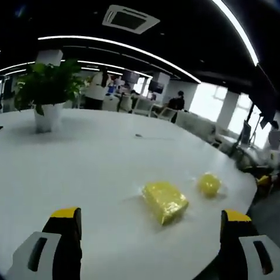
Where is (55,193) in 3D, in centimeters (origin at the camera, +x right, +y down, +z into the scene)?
(-18.5, 10.8, 20.0)

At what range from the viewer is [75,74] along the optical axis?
45.5 centimetres

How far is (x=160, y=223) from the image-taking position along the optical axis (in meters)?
0.21

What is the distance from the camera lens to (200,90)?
470.5cm

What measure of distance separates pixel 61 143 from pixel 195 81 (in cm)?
592.0

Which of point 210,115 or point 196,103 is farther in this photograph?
point 196,103

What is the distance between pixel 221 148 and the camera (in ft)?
6.31

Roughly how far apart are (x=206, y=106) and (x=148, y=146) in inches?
196.79

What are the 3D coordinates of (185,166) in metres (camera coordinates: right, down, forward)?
(0.179, 0.104, 0.463)

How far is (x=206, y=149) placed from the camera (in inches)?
30.65

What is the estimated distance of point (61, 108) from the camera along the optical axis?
1.533 ft

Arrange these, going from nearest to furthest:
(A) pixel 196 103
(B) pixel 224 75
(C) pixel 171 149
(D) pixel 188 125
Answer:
(C) pixel 171 149, (D) pixel 188 125, (B) pixel 224 75, (A) pixel 196 103

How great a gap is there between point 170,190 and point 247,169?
791 millimetres

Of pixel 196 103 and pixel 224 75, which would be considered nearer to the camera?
pixel 224 75

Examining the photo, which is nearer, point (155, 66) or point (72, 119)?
point (72, 119)

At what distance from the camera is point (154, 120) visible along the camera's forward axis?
45.87 inches

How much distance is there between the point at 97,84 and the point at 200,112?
4.22m

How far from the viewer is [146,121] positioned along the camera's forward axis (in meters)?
1.03

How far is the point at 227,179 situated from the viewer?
1.457ft

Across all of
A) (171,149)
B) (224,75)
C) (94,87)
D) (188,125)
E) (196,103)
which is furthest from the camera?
(196,103)

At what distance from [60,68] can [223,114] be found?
4990mm

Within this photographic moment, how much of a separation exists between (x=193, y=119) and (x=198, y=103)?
4.30m

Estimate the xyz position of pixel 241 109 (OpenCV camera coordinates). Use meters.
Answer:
(3.585, -1.212, 3.231)
